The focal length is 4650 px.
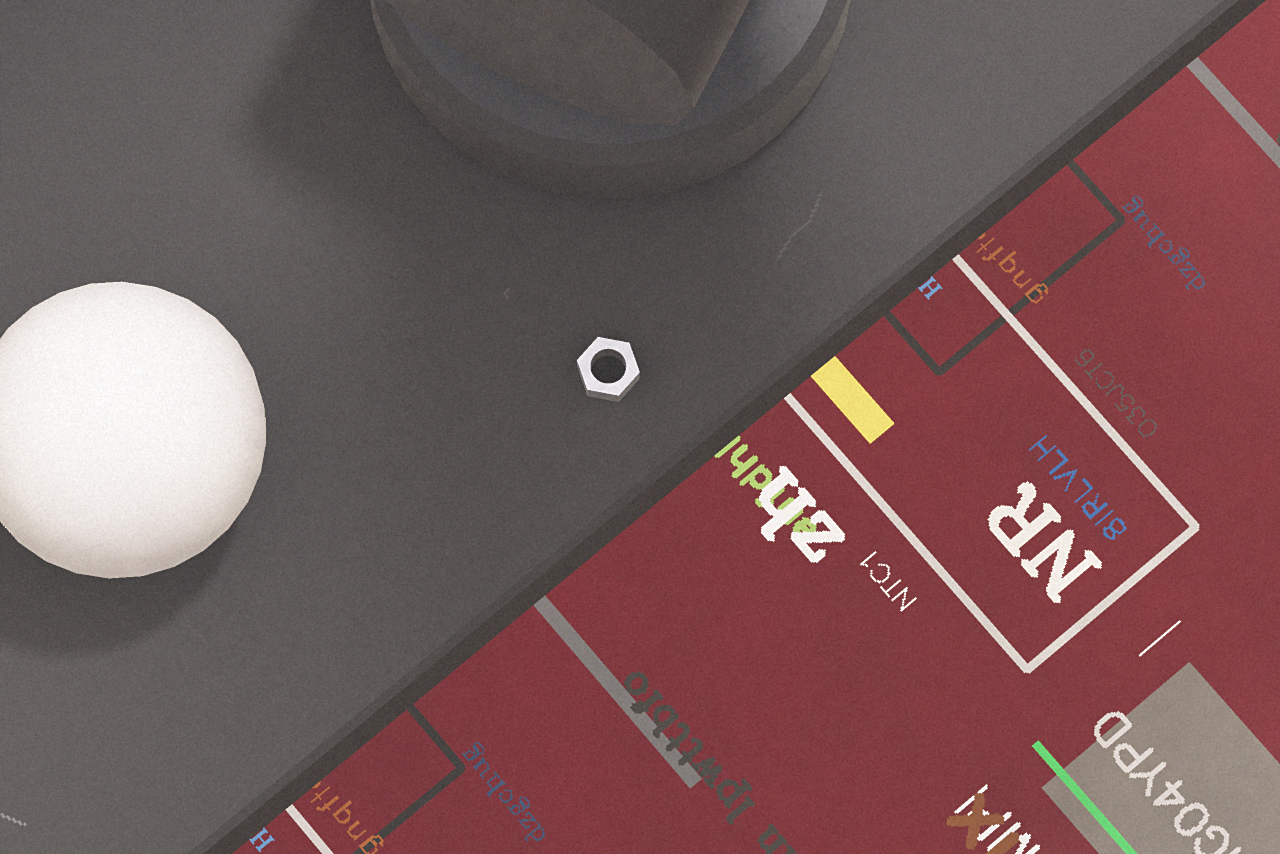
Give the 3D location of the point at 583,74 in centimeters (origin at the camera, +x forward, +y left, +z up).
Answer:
(102.0, 1.2, 7.7)

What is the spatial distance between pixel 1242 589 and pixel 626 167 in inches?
38.63

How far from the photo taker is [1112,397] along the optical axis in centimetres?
202.0

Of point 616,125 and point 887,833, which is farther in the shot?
point 887,833

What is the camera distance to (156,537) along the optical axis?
1.025 meters

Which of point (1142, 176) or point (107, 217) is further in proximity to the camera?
point (1142, 176)

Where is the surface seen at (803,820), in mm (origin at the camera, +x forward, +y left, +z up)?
(1977, -70, -167)

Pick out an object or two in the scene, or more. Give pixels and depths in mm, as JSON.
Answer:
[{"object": "ball", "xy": [124, 429], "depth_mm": 1013}]

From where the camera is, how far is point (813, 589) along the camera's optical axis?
200.0 cm

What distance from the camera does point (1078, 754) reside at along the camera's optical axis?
1.984 metres

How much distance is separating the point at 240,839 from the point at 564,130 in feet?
0.593

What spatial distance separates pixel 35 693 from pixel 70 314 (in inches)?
3.77

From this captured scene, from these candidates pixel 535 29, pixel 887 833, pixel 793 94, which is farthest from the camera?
pixel 887 833

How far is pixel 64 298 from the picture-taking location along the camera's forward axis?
3.390ft

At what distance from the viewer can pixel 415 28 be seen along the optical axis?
106.6cm

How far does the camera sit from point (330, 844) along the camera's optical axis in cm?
197.4

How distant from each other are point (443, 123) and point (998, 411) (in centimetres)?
96.0

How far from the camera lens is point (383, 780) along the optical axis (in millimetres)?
1980
